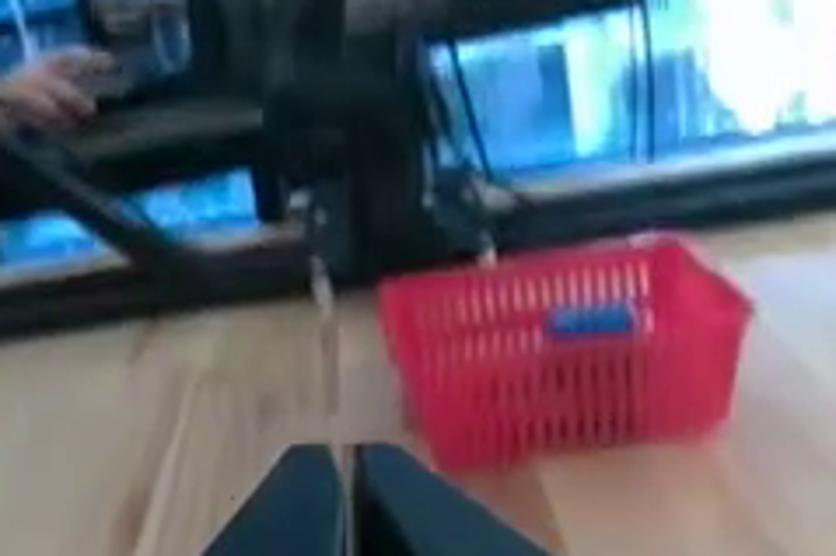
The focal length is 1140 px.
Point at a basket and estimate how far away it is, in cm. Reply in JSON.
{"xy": [564, 347], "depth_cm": 46.7}
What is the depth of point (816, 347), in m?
0.543
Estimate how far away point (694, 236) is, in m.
0.722
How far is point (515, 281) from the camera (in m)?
0.572
